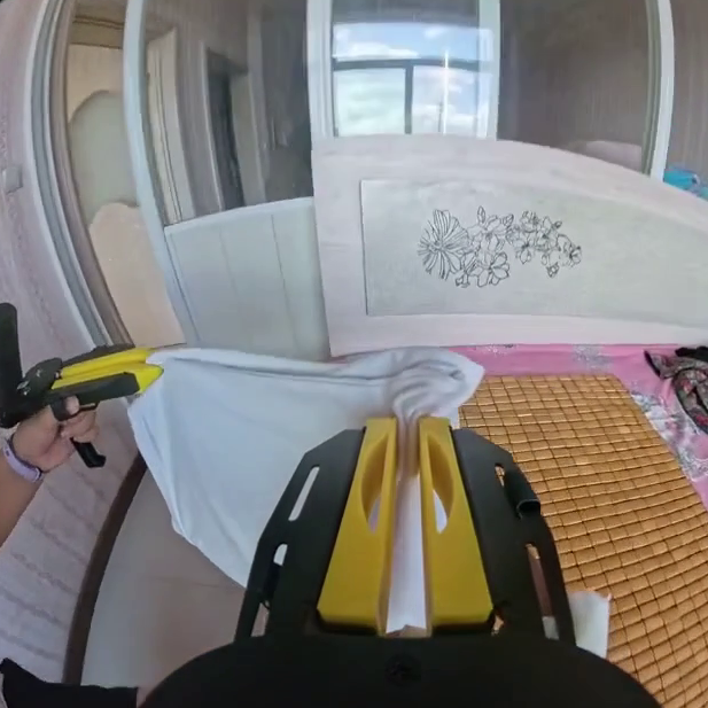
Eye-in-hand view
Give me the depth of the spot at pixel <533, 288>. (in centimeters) 81.9
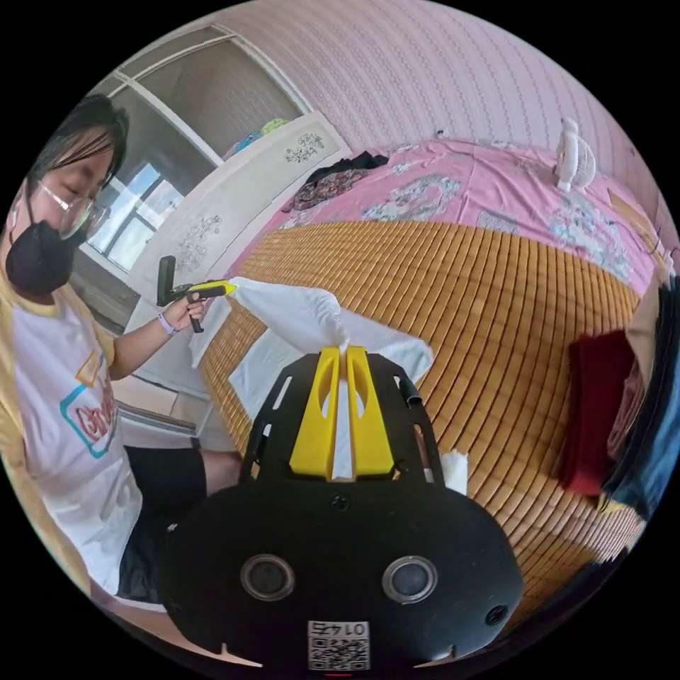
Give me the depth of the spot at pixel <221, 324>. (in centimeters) 83.8
